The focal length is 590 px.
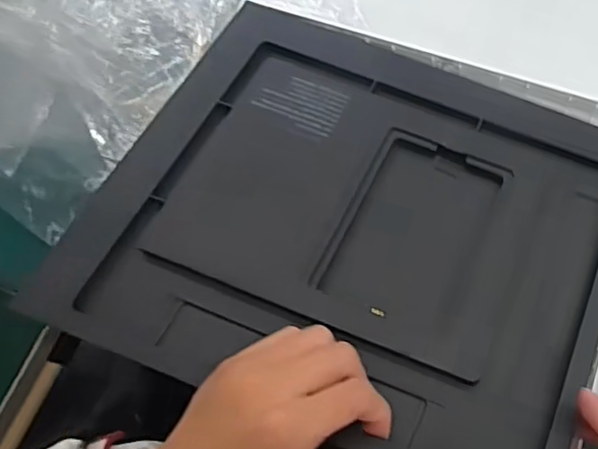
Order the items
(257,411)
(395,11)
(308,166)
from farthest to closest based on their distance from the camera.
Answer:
(395,11) > (308,166) > (257,411)

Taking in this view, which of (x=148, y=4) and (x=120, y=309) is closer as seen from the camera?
(x=120, y=309)

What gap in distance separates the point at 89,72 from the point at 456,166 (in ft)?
0.82

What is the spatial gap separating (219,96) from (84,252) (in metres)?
0.12

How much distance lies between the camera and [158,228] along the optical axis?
368 millimetres

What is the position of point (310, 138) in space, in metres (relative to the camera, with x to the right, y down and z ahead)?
(0.010, -0.054, 0.382)

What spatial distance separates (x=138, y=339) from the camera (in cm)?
34.4

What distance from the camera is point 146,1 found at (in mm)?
449

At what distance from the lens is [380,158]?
370 mm

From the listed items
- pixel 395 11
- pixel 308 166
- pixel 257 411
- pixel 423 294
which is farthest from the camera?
pixel 395 11

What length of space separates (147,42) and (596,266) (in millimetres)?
333

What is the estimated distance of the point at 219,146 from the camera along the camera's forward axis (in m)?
0.39

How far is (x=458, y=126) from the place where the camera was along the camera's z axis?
14.67 inches

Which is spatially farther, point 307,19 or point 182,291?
point 307,19

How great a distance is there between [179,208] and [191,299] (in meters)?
0.06

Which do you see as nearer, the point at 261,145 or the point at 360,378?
the point at 360,378

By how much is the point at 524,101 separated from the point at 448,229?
0.378 ft

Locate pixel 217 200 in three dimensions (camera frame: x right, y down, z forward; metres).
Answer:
(-0.044, -0.014, 0.372)

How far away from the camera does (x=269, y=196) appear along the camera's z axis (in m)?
0.37

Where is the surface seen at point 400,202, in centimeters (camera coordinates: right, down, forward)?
(6.3, -1.4, 35.9)

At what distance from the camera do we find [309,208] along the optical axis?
361 millimetres

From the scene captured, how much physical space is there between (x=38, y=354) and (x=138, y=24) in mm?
244

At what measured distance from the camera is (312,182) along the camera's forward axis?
369mm
